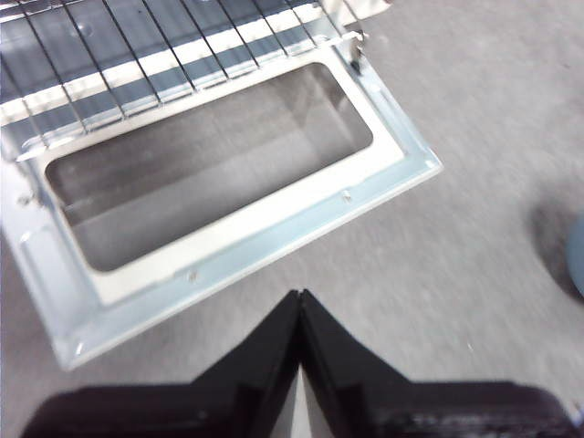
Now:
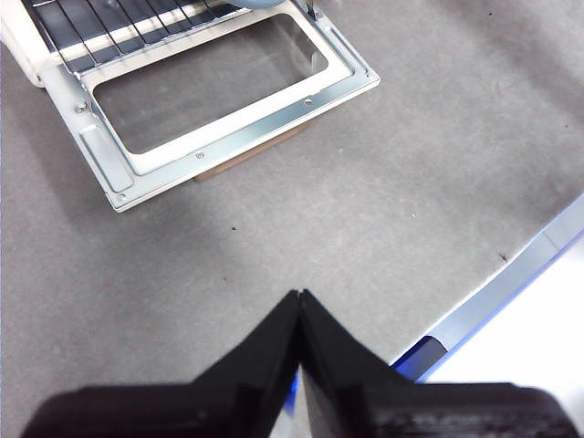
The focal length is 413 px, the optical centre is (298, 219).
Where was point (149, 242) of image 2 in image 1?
hidden
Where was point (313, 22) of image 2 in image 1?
[356, 77]
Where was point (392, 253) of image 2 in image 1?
hidden
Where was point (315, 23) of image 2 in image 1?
[359, 79]
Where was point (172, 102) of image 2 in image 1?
[161, 174]
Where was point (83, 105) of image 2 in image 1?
[29, 195]
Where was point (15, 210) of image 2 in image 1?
out of view
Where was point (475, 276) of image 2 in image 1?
hidden
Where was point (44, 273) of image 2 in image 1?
out of view
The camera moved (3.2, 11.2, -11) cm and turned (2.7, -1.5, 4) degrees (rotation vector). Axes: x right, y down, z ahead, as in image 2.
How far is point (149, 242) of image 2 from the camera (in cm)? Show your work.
Same point in image 1: hidden, so can't triangulate
Depth ≈ 38.2 cm
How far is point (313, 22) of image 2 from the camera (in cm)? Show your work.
Same point in image 1: (356, 77)
Lens distortion: small
Without the rotation = (356, 77) rotated by (-2.7, 1.5, -4) degrees = (357, 94)
Shift in y = 94 − 22 = 72 px
Pixels from centre = 94 − 219 = -125 px
Depth = (focal length × move down − pixels from centre × move ahead) ÷ shift = (413 × 11.2 − (-125) × (-11)) ÷ 72 = (4625.6 − 1375) ÷ 72 = 3250.6 ÷ 72 = 45.1 cm
